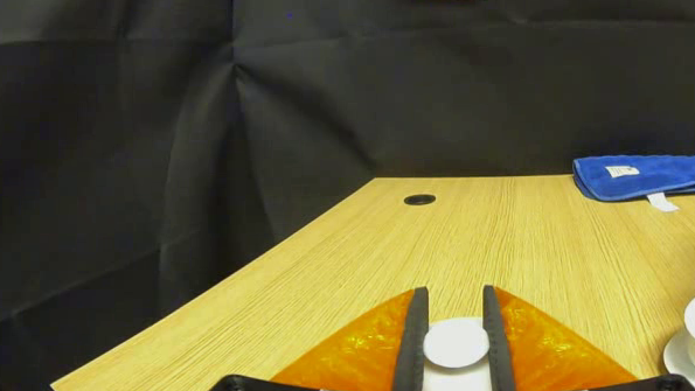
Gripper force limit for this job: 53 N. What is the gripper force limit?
53 N

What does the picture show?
A gripper with orange-backed fingers is around a white round-topped object at a light wooden table, with a blue cloth at the far right, part of a white object at the right edge and dark fabric behind.

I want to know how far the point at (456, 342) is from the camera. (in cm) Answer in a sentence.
The camera sees the point at (456, 342) at a depth of 10.9 cm.

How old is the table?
Can't tell from the photo.

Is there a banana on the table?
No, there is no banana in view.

